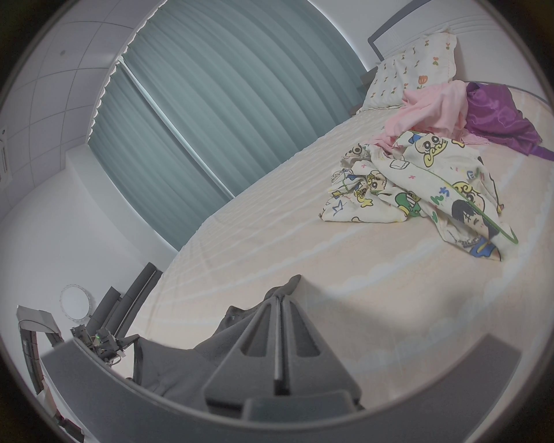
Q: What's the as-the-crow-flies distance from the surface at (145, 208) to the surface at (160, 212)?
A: about 0.29 meters
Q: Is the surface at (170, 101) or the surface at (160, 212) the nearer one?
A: the surface at (170, 101)
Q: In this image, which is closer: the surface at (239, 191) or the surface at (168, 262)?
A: the surface at (239, 191)
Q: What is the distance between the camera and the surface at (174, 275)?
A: about 0.66 meters
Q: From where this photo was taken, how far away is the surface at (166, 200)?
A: about 1.68 meters
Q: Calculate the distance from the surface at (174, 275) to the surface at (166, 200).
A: about 1.48 meters
